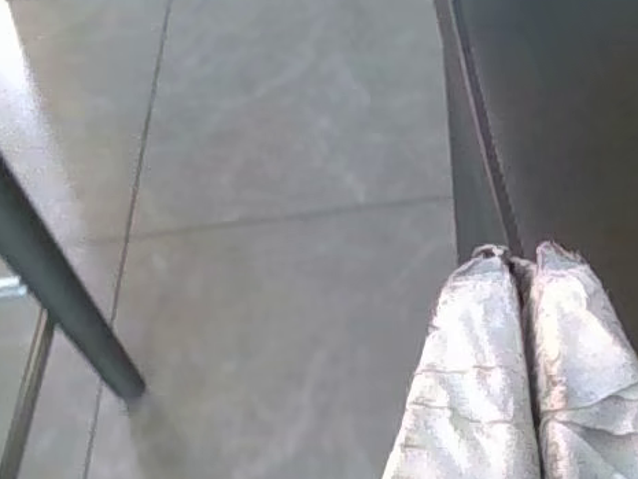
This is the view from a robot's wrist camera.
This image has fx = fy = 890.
Which object, the point at <19, 21> or the point at <88, 415>, has more distance to the camera?

The point at <19, 21>

How far into the scene is the point at <365, 22>, counting from the camera?

~1.44 m

At what distance from the camera does the point at <198, 286> appear?

~1.09 m

Check whether the point at <286, 459> lies at a greater depth than the point at <360, 73>. Write 1 for yes and 0 for no.

0

